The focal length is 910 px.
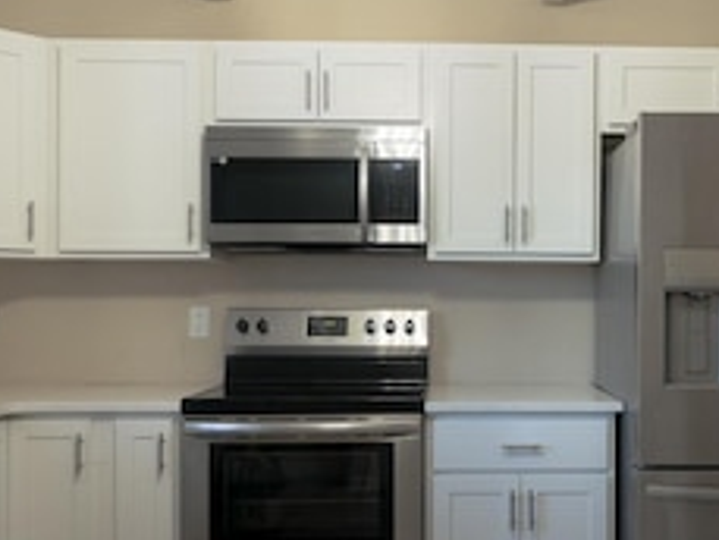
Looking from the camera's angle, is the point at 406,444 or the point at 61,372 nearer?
the point at 406,444

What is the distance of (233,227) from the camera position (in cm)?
331

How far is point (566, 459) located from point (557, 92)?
4.36ft

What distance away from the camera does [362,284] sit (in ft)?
11.9

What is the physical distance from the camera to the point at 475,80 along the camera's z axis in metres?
3.30

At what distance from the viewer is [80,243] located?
3.45 m

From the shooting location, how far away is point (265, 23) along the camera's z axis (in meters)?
3.71

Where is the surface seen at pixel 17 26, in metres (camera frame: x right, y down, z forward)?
(-1.29, -0.94, 3.79)

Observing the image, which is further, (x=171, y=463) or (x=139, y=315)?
(x=139, y=315)

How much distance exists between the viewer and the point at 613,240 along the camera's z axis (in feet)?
10.3

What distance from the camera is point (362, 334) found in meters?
3.52

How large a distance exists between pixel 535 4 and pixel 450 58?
1.84 feet

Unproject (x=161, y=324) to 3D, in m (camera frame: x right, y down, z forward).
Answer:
(-0.75, 0.22, 3.73)

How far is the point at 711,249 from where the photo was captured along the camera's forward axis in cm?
264

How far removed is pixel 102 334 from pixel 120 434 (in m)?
0.75

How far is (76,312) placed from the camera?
12.3ft

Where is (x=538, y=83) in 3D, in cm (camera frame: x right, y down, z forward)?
(67, -68, 328)

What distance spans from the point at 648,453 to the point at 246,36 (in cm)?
224

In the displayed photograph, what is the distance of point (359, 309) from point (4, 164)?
1.34 metres

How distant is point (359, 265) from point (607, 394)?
43.5 inches
